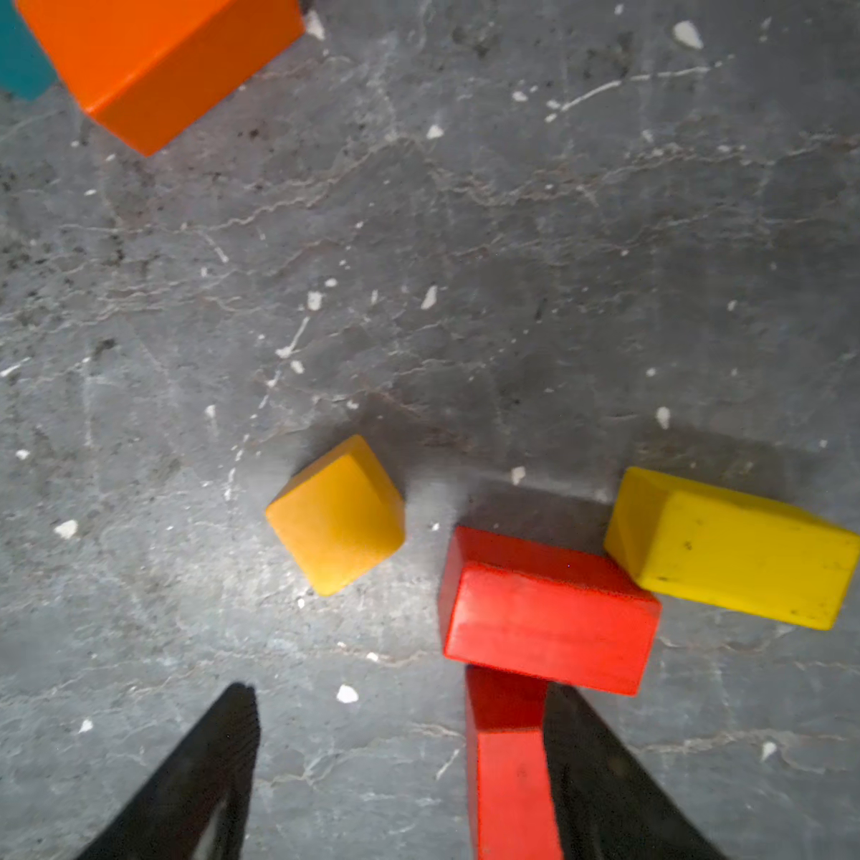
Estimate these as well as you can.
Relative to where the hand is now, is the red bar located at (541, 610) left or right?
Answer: right
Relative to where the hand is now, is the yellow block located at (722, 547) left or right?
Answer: right
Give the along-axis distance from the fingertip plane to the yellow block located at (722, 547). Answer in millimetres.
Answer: 47 mm
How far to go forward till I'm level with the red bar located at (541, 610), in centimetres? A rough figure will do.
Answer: 4 cm
